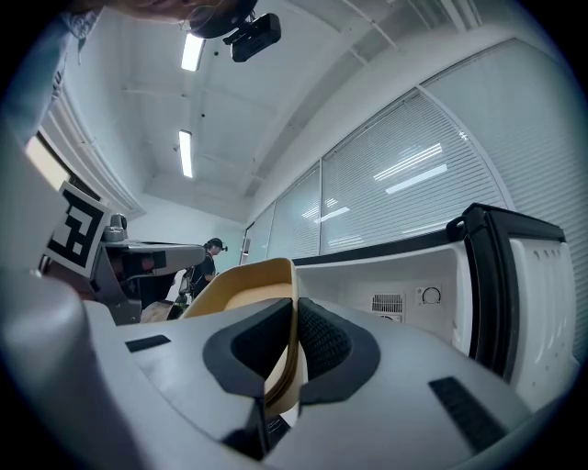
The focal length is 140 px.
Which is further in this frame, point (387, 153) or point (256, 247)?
point (256, 247)

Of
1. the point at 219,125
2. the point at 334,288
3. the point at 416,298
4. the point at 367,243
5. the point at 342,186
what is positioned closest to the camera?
the point at 416,298

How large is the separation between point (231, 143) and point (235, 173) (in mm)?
876

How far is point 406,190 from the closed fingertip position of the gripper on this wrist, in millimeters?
822

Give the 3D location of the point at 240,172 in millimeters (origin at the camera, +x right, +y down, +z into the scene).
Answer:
(-1347, -1524, 3105)

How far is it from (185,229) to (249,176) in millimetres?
2166

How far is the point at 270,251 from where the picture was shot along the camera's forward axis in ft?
6.236

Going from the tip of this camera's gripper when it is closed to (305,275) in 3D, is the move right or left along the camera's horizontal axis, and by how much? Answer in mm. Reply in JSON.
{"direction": "right", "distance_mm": 37}

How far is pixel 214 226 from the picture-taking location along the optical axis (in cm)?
347.5

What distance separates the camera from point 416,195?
549mm

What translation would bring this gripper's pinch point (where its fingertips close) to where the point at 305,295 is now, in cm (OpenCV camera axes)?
(3.8, 13.0, 28.8)

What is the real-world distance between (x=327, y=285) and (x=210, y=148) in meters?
3.380

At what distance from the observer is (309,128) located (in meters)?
1.870

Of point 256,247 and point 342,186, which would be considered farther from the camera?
point 256,247

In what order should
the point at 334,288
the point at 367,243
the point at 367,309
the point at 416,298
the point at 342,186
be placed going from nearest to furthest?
the point at 416,298
the point at 367,309
the point at 334,288
the point at 367,243
the point at 342,186

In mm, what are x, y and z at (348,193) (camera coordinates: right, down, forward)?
(390, -299, 952)

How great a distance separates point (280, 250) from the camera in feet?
5.360

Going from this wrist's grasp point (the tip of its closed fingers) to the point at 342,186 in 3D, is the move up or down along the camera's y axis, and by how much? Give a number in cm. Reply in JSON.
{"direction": "up", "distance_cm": 42.6}

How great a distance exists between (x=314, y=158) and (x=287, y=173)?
72.1cm

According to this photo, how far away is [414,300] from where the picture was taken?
10.61 inches

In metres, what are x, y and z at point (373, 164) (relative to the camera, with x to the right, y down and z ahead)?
(0.533, -0.474, 0.815)

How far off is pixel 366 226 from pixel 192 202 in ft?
13.654

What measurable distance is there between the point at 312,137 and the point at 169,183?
12.959 feet

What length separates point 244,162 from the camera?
110.61 inches

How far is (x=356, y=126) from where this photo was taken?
1.015 metres

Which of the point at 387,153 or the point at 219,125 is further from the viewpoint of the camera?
the point at 219,125

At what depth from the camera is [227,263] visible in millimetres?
3454
